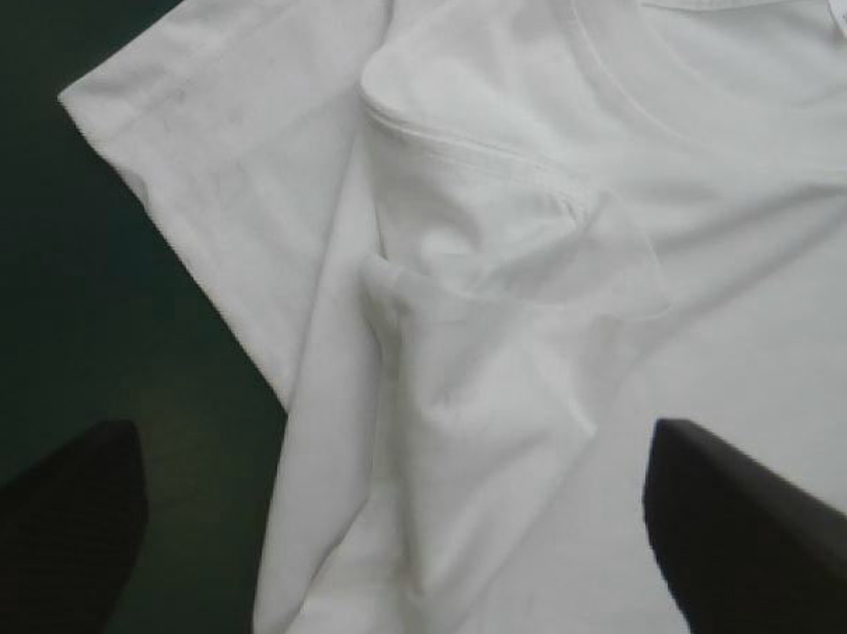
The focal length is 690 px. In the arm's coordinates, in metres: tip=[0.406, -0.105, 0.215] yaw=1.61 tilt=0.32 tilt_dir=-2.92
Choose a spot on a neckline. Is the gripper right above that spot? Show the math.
Neckline: pixel (783, 137)
Where the gripper would land: (418, 362)
Gap right in the picture ≈ 0.126 m
Gap up in the picture ≈ 0.072 m
Picture right, in the arm's axes = (cos(yaw), sin(yaw)) = (cos(1.61), sin(1.61)) = (-0.039, 0.999)
Picture up, in the arm's axes = (-sin(yaw), cos(yaw)) = (-0.999, -0.039)
Move = gap right × picture right + gap up × picture up = 0.126 × (-0.039, 0.999) + 0.072 × (-0.999, -0.039) = (-0.077, 0.123) m
New position = tip + move = (0.406, -0.105) + (-0.077, 0.123) = (0.329, 0.018) m
Distance to move = √((-0.077)² + 0.123²) = 0.145 m
Lined up (within 0.02 m)? 0.145 ≥ 0.02, so no
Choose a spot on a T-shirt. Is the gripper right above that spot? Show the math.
T-shirt: pixel (618, 293)
Where the gripper would land: (418, 362)
Gap right in the picture ≈ 0.071 m
Gap up in the picture ≈ 0.020 m
Picture right, in the arm's axes = (cos(yaw), sin(yaw)) = (cos(1.61), sin(1.61)) = (-0.039, 0.999)
Picture up, in the arm's axes = (-sin(yaw), cos(yaw)) = (-0.999, -0.039)
Move = gap right × picture right + gap up × picture up = 0.071 × (-0.039, 0.999) + 0.020 × (-0.999, -0.039) = (-0.023, 0.070) m
New position = tip + move = (0.406, -0.105) + (-0.023, 0.070) = (0.383, -0.035) m
Distance to move = √((-0.023)² + 0.070²) = 0.074 m
Lined up (within 0.02 m)? 0.074 ≥ 0.02, so no
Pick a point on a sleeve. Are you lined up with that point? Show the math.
Sleeve: pixel (223, 114)
Where the gripper would land: (418, 362)
Gap right in the picture ≈ -0.068 m
Gap up in the picture ≈ 0.091 m
Picture right, in the arm's axes = (cos(yaw), sin(yaw)) = (cos(1.61), sin(1.61)) = (-0.039, 0.999)
Picture up, in the arm's axes = (-sin(yaw), cos(yaw)) = (-0.999, -0.039)
Move = gap right × picture right + gap up × picture up = -0.068 × (-0.039, 0.999) + 0.091 × (-0.999, -0.039) = (-0.088, -0.071) m
New position = tip + move = (0.406, -0.105) + (-0.088, -0.071) = (0.318, -0.176) m
Distance to move = √((-0.088)² + (-0.071)²) = 0.113 m
Lined up (within 0.02 m)? 0.113 ≥ 0.02, so no
